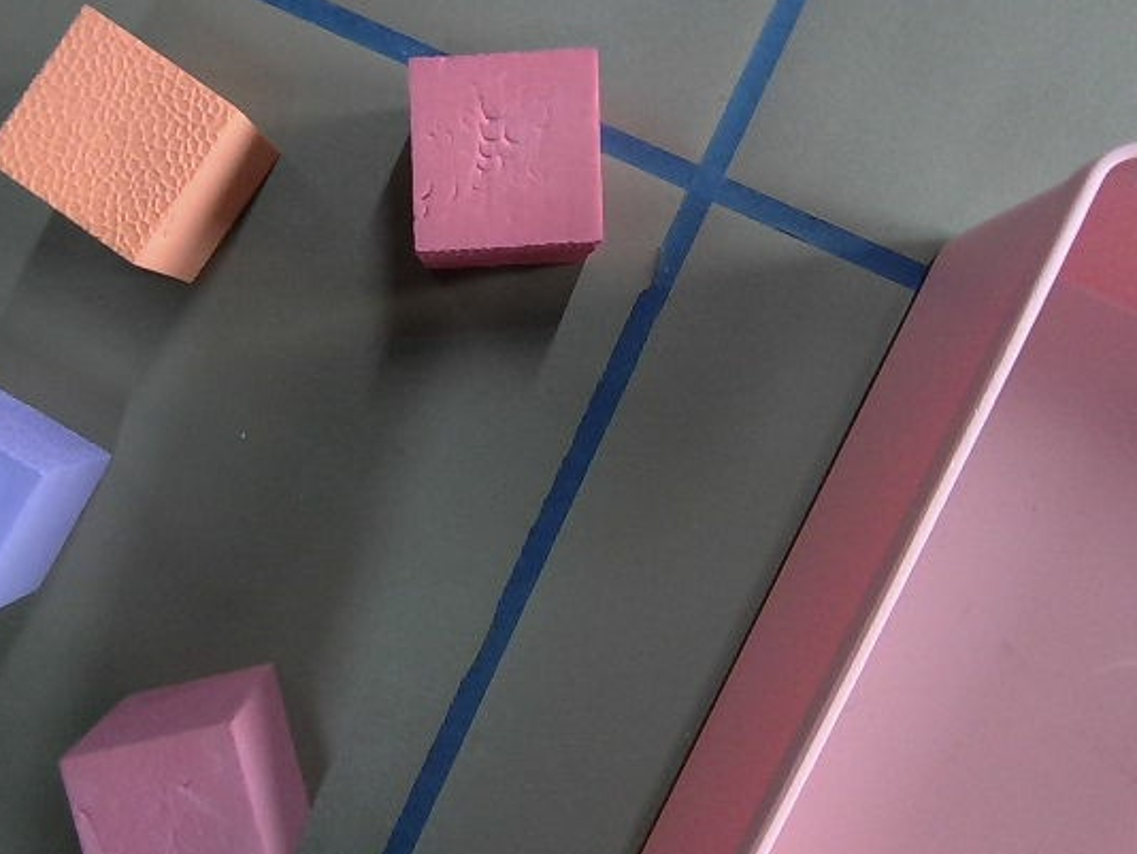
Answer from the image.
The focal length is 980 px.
Quick one: is the block at column 118, row 137 under 6.4 centimeters wide? Write 1 for yes and 0 for no.
0
From where this photo was taken, how far away is the block at column 118, row 137? In centimetres, please. Number only.
31.3
